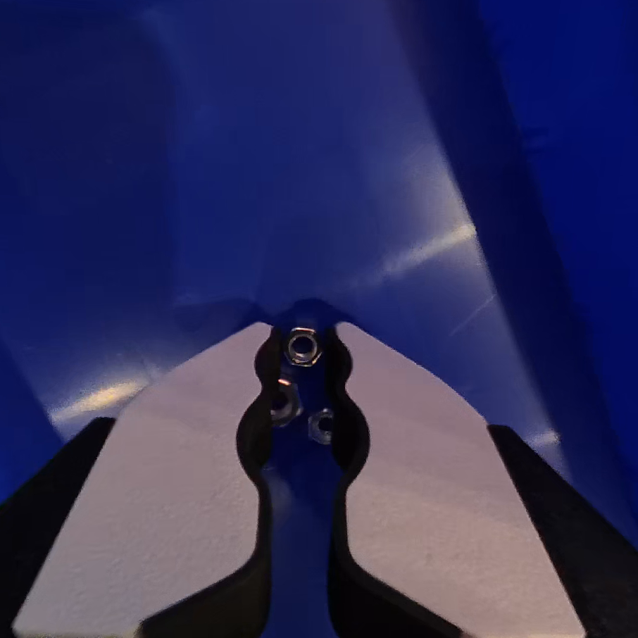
The camera sees the blue bin seen at (144,55) at a depth of 13.4 cm.
From the lens, the small silver hex nut seen at (303,346) is about 14.8 cm away.
The range from the camera to the spot at (382,53) is 13.5 cm.
The actual distance between the blue bin seen at (144,55) and the small silver hex nut seen at (303,346) is close to 7.7 cm.
The real-world distance between the spot at (194,156) and the spot at (422,150) is approximately 5.5 cm.
The photo places the spot at (393,167) at a depth of 14.1 cm.
From the viewpoint of this photo, the spot at (194,156) is 13.9 cm away.
